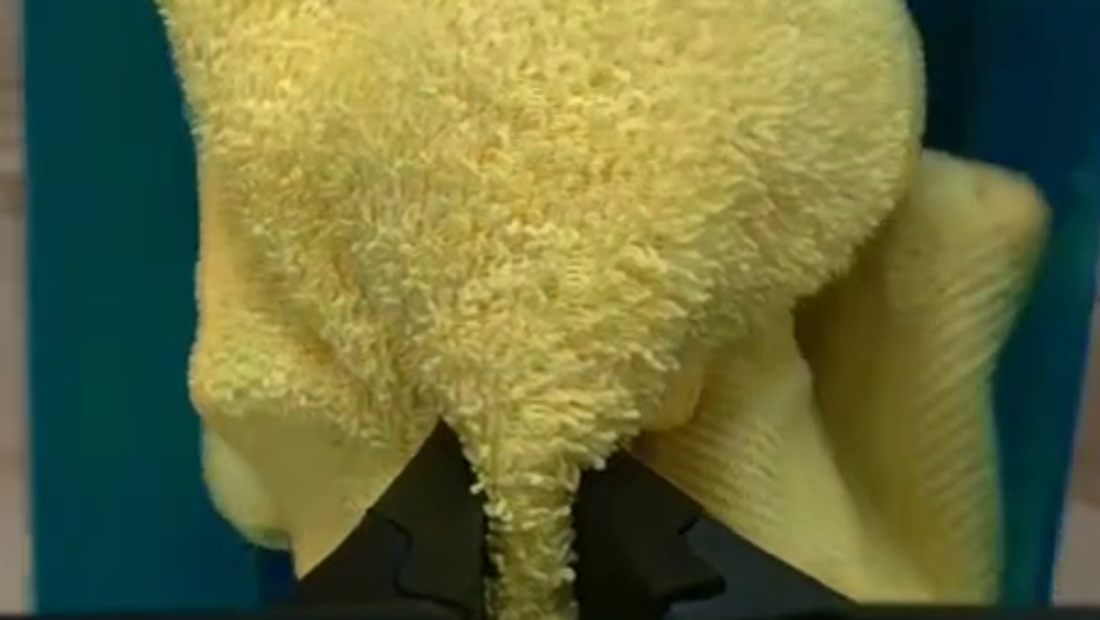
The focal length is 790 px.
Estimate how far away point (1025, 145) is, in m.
0.134
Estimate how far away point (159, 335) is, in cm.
20.1
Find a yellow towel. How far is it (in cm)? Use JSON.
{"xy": [550, 79], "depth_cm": 8.9}
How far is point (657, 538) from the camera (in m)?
0.070
